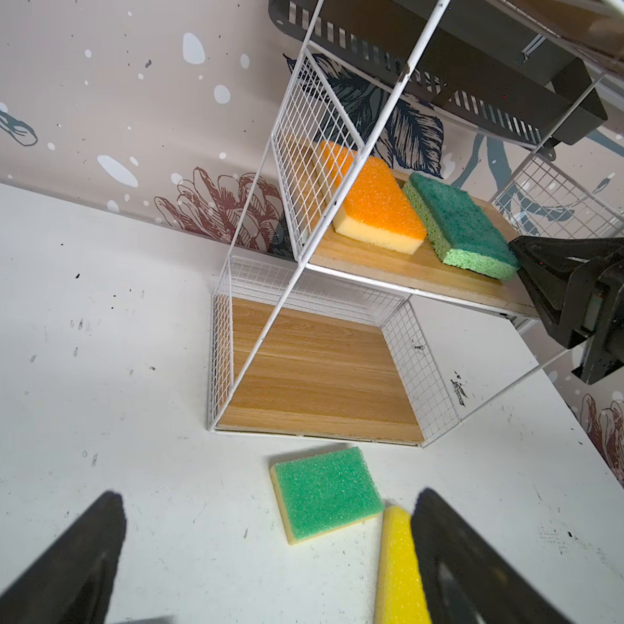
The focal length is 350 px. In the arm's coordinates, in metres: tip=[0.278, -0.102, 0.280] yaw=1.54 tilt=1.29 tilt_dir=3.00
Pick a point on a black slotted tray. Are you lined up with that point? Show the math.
Black slotted tray: pixel (471, 53)
Spot straight below the gripper: below the image
Error right in the image ≈ 0.184 m
Error up in the image ≈ 0.375 m
Image right, in the arm's axes = (cos(yaw), sin(yaw)) = (cos(1.54), sin(1.54)) = (0.031, 1.000)
Image up, in the arm's axes = (-sin(yaw), cos(yaw)) = (-1.000, 0.031)
Move = error right · image right + error up · image up = 0.184 · (0.031, 1.000) + 0.375 · (-1.000, 0.031) = (-0.369, 0.196) m
Target = tip + move = (0.278, -0.102) + (-0.369, 0.196) = (-0.091, 0.094) m
Length of the move = √((-0.369)² + 0.196²) = 0.418 m
Lined up (within 0.02 m)? 0.418 ≥ 0.02, so no
